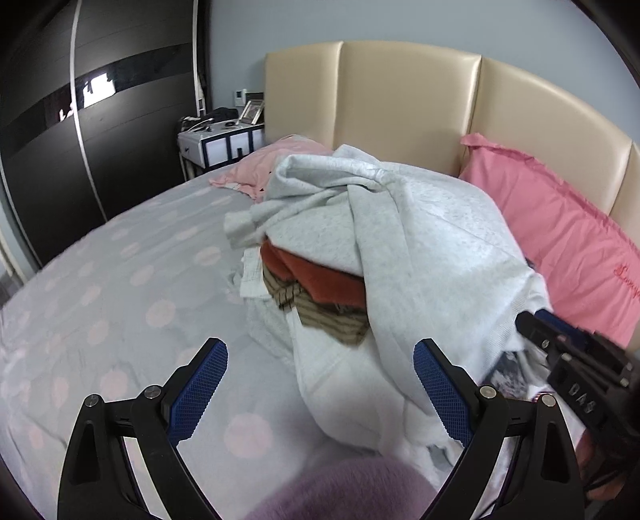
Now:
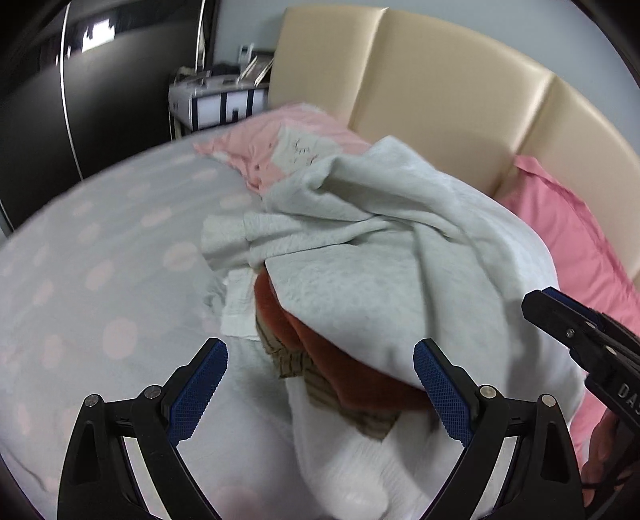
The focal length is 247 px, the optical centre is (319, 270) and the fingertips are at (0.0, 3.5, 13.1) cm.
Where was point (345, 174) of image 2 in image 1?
[298, 164]
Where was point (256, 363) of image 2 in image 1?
[267, 316]
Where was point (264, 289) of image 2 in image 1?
[266, 248]
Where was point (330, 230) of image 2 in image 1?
[299, 201]
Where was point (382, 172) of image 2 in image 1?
[320, 158]
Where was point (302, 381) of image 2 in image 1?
[295, 309]
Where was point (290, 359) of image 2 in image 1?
[285, 292]
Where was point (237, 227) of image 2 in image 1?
[246, 213]
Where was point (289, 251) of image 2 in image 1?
[278, 220]
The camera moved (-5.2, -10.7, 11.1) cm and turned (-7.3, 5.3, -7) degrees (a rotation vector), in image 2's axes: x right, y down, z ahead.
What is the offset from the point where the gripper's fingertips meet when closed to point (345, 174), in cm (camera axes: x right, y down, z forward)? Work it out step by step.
Same point in image 1: (298, 164)
Lens distortion: small
With the camera's turn undone = (298, 164) rotated by (7.3, -5.3, 7) degrees = (289, 120)
Parallax in x = 289 - 345 = -56 px
Pixels from centre = 289 - 319 = -30 px
Depth = (focal length · move right - pixels from centre · move ahead) / parallax = (247 · (-5.2) - (-30) · 11.1) / (-56) = (-1284.4 - (-333)) / (-56) = -951.4 / (-56) = 17.0 cm
Right of the camera ≈ 1.9 cm
Down from the camera ≈ -7.0 cm
Offset = (right, down, depth) - fingertips = (1.9, -7.0, 17.0) - (0.0, 3.5, 13.1) = (1.9, -10.5, 3.9) cm
Would closing now pinch that exact spot? no
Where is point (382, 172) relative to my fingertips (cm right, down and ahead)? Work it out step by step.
Same point in image 1: (320, 158)
Lens distortion: small
With the camera's turn undone = (320, 158) rotated by (7.3, -5.3, 7) degrees = (313, 117)
Parallax in x = 313 - 382 = -69 px
Pixels from centre = 313 - 319 = -6 px
Depth = (focal length · move right - pixels from centre · move ahead) / parallax = (247 · (-5.2) - (-6) · 11.1) / (-69) = (-1284.4 - (-66.6)) / (-69) = -1217.8 / (-69) = 17.6 cm
Right of the camera ≈ 4.8 cm
Down from the camera ≈ -7.5 cm
Offset = (right, down, depth) - fingertips = (4.8, -7.5, 17.6) - (0.0, 3.5, 13.1) = (4.8, -11.0, 4.5) cm
Would closing now pinch that exact spot? no
